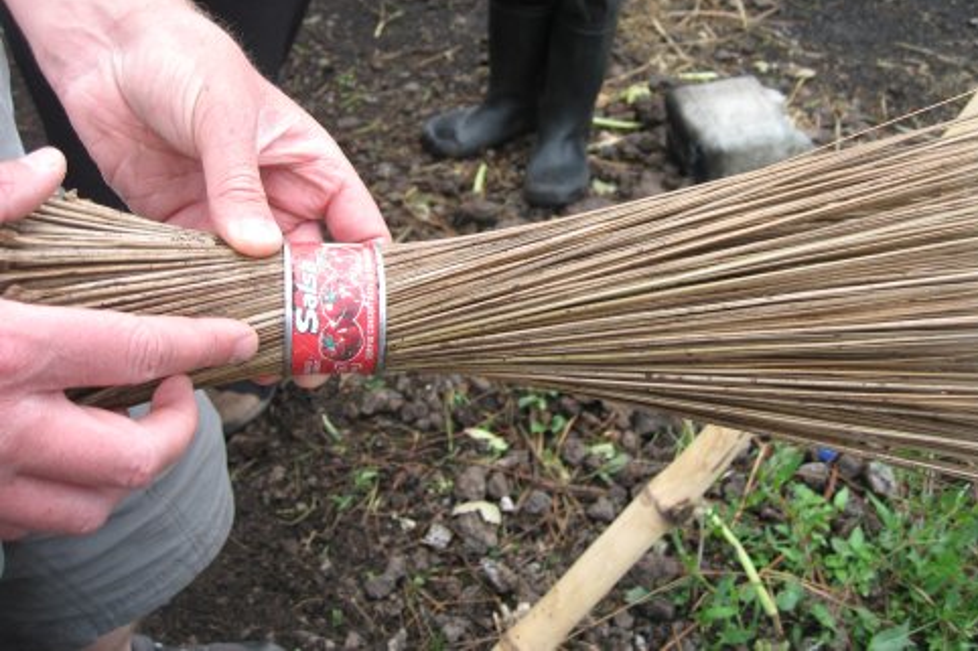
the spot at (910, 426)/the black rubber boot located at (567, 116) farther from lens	The black rubber boot located at (567, 116)
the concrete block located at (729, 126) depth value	2.68 m
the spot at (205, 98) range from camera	1.50 m
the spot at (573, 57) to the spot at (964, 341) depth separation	1.21 m
